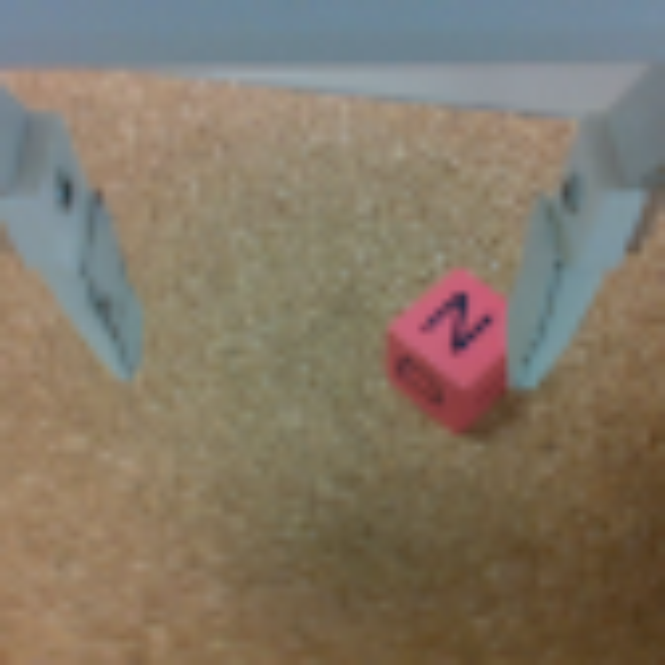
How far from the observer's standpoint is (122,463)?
28.5cm

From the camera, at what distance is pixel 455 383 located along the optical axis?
258mm

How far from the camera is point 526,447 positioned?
282 mm

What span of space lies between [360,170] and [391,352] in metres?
0.109

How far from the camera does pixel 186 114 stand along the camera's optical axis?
0.377 metres

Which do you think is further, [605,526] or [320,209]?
[320,209]

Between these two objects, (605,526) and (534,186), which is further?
(534,186)

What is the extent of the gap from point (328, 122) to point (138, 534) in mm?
197

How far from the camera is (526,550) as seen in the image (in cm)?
26.3

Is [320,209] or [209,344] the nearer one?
[209,344]

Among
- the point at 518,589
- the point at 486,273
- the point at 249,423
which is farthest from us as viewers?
the point at 486,273

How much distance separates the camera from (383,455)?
0.925 feet

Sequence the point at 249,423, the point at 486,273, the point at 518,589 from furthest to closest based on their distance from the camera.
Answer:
1. the point at 486,273
2. the point at 249,423
3. the point at 518,589

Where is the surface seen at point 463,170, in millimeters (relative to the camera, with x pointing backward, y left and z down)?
(-352, -52, -69)

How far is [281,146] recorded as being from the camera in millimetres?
364

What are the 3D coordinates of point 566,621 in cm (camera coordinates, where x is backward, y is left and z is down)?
(-25.1, -6.7, 8.6)

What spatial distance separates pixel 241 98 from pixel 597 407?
21.0cm

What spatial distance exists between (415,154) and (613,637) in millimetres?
206

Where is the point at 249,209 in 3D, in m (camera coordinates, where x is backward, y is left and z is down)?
(-0.345, 0.038, -0.052)

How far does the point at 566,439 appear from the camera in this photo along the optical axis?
0.928ft

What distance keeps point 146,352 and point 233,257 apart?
0.173 ft

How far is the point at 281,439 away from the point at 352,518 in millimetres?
38

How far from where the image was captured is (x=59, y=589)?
262 millimetres
